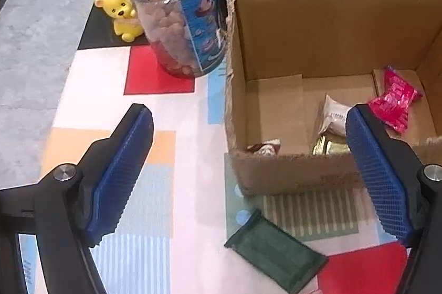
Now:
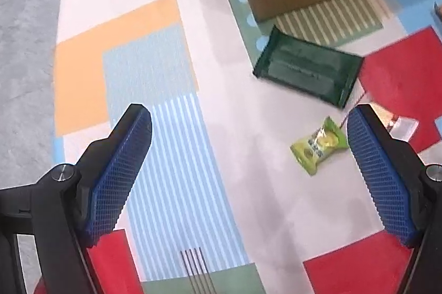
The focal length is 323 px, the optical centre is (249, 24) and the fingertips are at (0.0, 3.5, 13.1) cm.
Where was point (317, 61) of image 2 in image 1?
[284, 251]
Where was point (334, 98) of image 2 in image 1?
[287, 287]
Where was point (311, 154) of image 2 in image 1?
out of view
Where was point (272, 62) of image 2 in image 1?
[243, 241]
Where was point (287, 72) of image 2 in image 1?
[255, 254]
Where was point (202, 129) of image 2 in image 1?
[166, 271]
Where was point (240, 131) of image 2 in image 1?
[199, 284]
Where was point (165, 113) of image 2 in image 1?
[137, 244]
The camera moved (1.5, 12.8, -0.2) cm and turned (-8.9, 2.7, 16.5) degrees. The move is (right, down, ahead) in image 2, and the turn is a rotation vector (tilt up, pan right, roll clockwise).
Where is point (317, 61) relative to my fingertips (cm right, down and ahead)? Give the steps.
Match in image 1: (284, 251)
Lens distortion: too large to triangulate
Estimated depth ≈ 28.8 cm
Right of the camera = (x - centre x) × depth / focal length = (317 - 249) × 28.8 / 323 = 6.1 cm
Down from the camera = (y - centre y) × depth / focal length = (61 - 24) × 28.8 / 323 = 3.3 cm
Offset = (right, down, depth) - fingertips = (6.1, 3.3, 28.8) - (0.0, 3.5, 13.1) = (6.1, -0.2, 15.7) cm
Would the fingertips close on that exact spot? no
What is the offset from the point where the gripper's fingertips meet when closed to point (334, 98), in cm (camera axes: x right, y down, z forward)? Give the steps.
Match in image 1: (287, 287)
Lens distortion: too large to triangulate
Estimated depth ≈ 27.1 cm
Right of the camera ≈ 7.4 cm
Down from the camera ≈ 6.5 cm
Offset = (right, down, depth) - fingertips = (7.4, 6.5, 27.1) - (0.0, 3.5, 13.1) = (7.4, 3.0, 14.0) cm
Would the fingertips close on that exact spot? no
